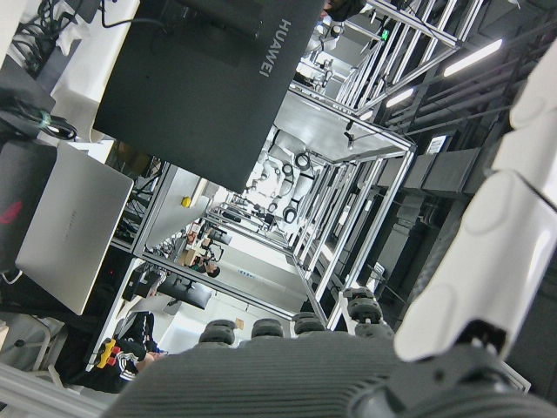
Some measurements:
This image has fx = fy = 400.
**Not the pixel distance, the real one: how far is the spot at (200,171) from the spot at (410,393), in millimetres? Use a full sentence.**
The Euclidean distance from the spot at (200,171) to the spot at (410,393) measures 666 millimetres.

**Looking at this photo, what's the depth of the spot at (102,38), in millimetres? Tell me briefly.**
The spot at (102,38) is at a depth of 811 millimetres.

**In this picture, how far from the camera is the spot at (201,167), in millimetres? Tell me briefly.**
The camera depth at the spot at (201,167) is 762 millimetres.

**the depth at the spot at (439,314), in millimetres? Use a full sentence.**
In this image, the depth of the spot at (439,314) is roughly 155 millimetres.

**camera to the spot at (258,399) distance pls
(Unit: millimetres) Use a full sentence.**
The estimated depth of the spot at (258,399) from the camera is 160 millimetres.

